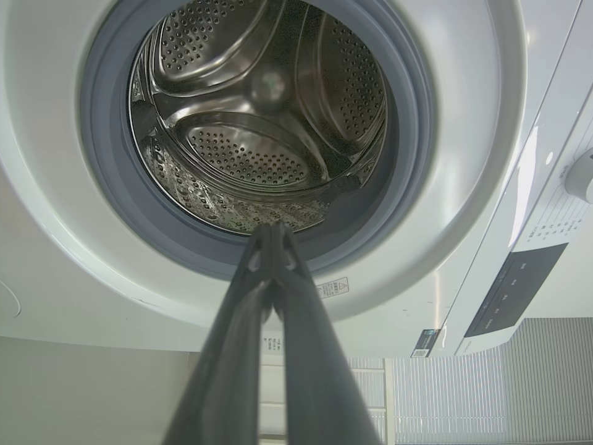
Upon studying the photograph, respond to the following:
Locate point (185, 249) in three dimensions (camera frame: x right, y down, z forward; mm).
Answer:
(-136, 33, 369)

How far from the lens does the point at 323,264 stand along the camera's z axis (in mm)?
379

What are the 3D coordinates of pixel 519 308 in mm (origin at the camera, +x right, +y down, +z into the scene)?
(301, 116, 426)

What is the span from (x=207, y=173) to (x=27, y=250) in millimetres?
404

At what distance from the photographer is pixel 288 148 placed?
2.259ft

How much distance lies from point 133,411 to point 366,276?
1009mm

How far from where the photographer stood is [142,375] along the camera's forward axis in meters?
1.029

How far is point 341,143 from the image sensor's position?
68.3 cm

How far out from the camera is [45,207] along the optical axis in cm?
32.2

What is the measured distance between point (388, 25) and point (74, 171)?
0.334 m

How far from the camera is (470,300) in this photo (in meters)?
0.398

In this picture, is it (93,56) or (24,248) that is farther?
(24,248)

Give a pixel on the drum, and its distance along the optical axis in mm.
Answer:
(260, 118), 647 mm

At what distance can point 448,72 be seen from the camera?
0.261 meters

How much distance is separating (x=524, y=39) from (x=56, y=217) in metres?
0.482

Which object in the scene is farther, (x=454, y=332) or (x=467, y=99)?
(x=454, y=332)

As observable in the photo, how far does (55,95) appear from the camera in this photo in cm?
26.5

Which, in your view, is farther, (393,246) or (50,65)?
(393,246)
